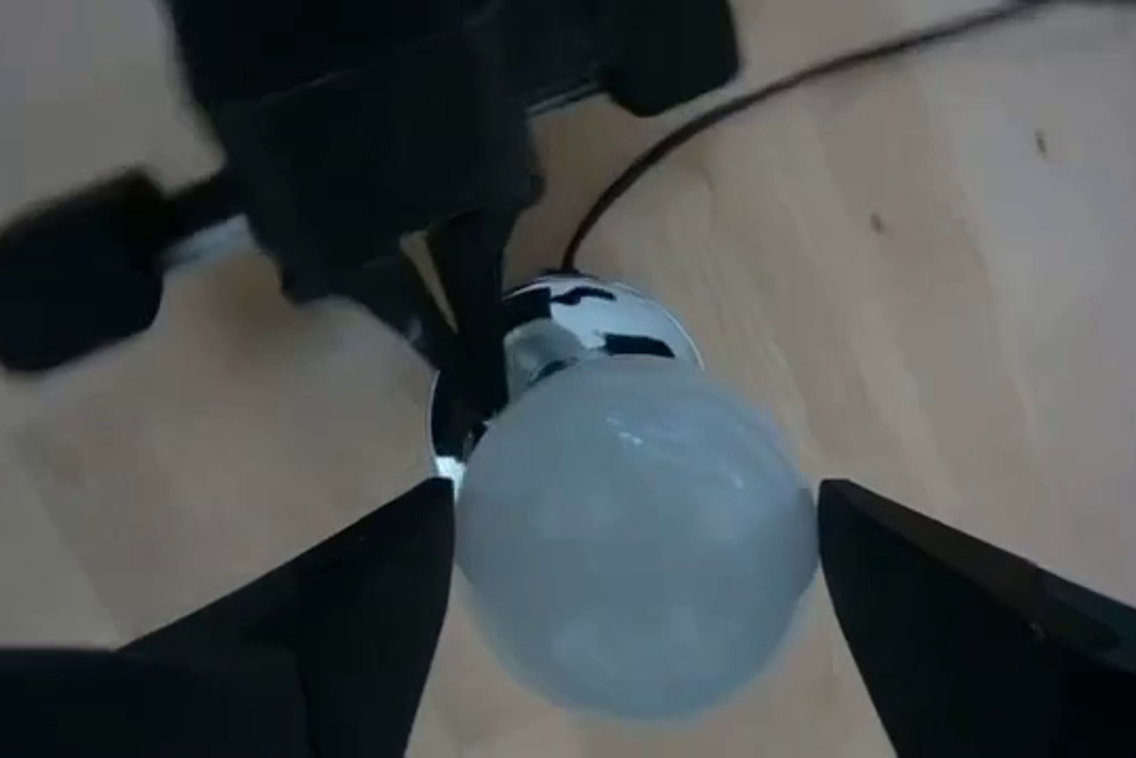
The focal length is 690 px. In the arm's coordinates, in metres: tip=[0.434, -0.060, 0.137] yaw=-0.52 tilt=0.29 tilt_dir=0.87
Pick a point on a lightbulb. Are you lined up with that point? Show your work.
Lightbulb: at (632, 533)
Spot straight below the gripper: (634, 500)
Error right in the picture ≈ -0.001 m
Error up in the picture ≈ -0.004 m
Picture right, in the arm's axes = (cos(yaw), sin(yaw)) = (cos(-0.52), sin(-0.52)) = (0.868, -0.497)
Picture up, in the arm's axes = (-sin(yaw), cos(yaw)) = (0.497, 0.868)
Move = error right × picture right + error up × picture up = -0.001 × (0.868, -0.497) + (-0.004) × (0.497, 0.868) = (-0.003, -0.003) m
Goal = tip + move = (0.434, -0.060) + (-0.003, -0.003) = (0.431, -0.063) m
Distance to move = √((-0.003)² + (-0.003)²) = 0.004 m
Lined up (within 0.02 m)? 0.004 < 0.02, so yes
